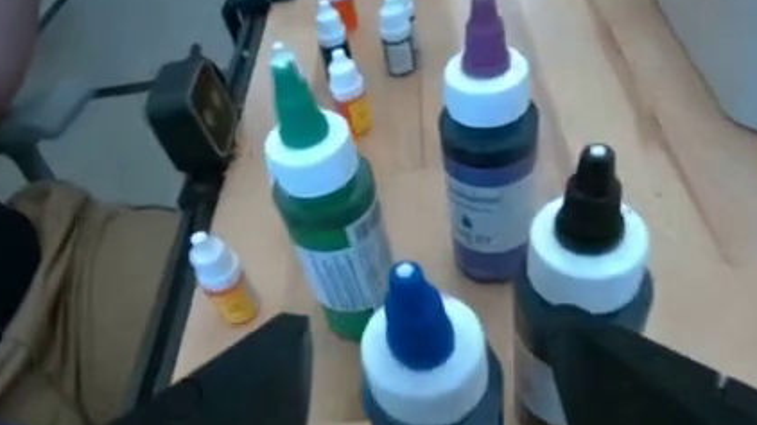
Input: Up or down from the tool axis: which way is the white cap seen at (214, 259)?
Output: Down.
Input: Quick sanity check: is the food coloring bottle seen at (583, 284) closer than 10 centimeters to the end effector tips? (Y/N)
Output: Y.
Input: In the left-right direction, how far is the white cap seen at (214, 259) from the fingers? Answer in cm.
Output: 7.5 centimeters left.
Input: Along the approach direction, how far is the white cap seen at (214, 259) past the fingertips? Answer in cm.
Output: 11.5 centimeters.
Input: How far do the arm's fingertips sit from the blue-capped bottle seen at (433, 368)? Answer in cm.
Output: 1.4 centimeters.
